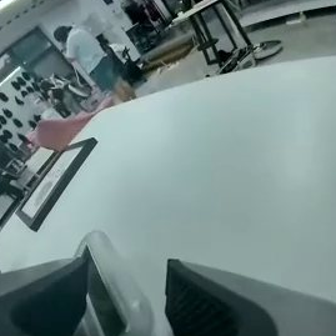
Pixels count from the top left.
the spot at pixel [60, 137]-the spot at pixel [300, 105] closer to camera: spot at pixel [300, 105]
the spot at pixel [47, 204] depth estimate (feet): 0.9
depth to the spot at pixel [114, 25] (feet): 14.3
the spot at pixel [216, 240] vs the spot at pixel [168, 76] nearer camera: spot at pixel [216, 240]
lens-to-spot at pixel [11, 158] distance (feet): 11.1
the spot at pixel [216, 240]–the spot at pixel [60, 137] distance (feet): 5.0
